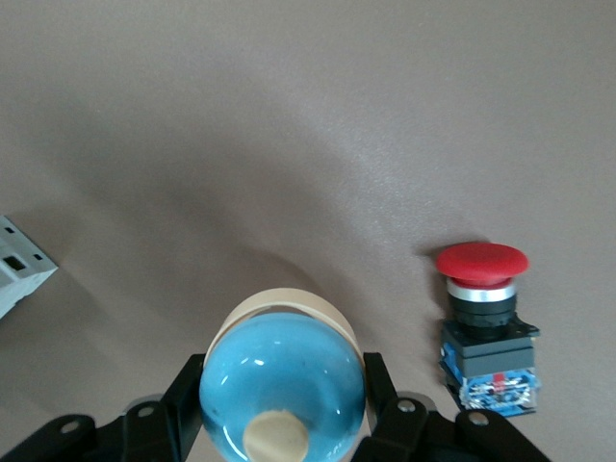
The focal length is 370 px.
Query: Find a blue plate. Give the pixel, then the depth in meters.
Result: I can't see the blue plate here.
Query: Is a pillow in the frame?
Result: No.
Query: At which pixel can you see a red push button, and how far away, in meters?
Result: (483, 327), 0.16 meters
